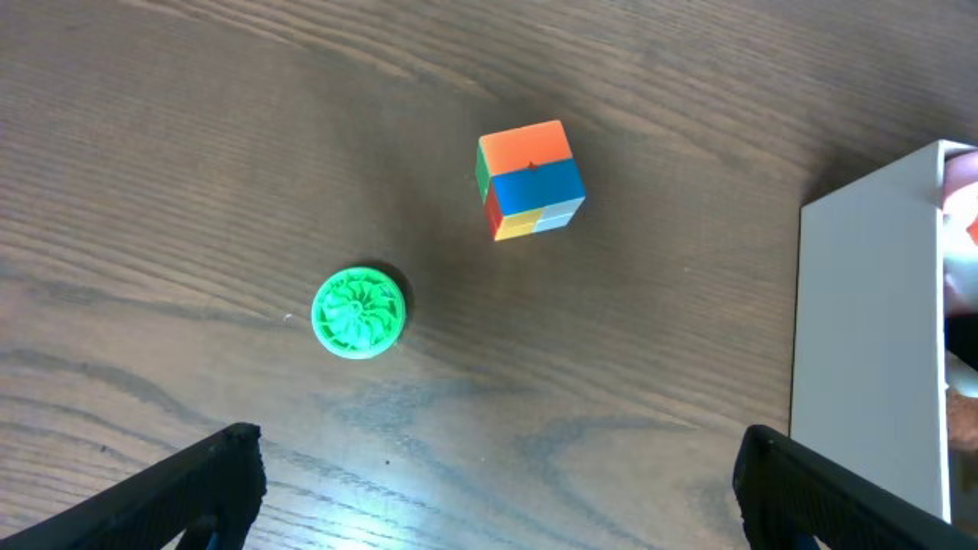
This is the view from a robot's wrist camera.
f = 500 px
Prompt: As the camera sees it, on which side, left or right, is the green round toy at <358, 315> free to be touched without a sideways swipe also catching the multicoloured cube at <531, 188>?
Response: Left.

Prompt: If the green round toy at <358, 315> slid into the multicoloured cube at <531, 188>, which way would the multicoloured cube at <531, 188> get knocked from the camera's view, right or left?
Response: Right.

